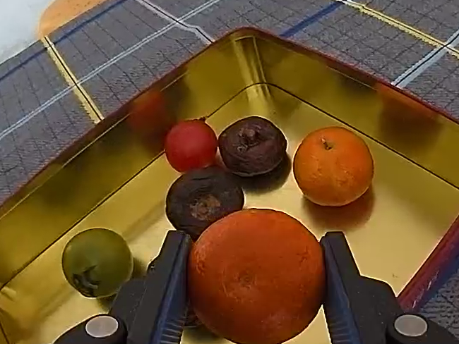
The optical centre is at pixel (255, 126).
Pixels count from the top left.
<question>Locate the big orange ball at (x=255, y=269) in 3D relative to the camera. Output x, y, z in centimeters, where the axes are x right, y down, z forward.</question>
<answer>(0.0, 3.3, 10.3)</answer>
